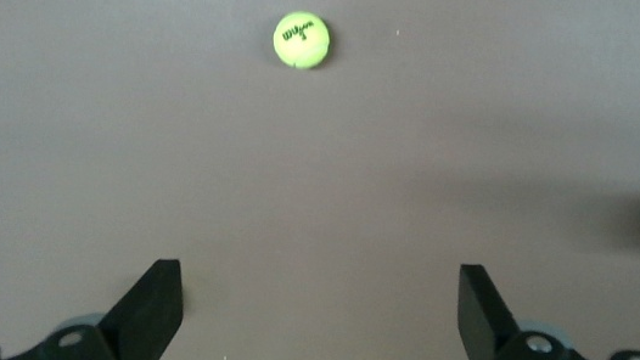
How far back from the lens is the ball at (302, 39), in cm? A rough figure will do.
56 cm
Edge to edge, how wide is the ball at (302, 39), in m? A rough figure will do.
0.07 m
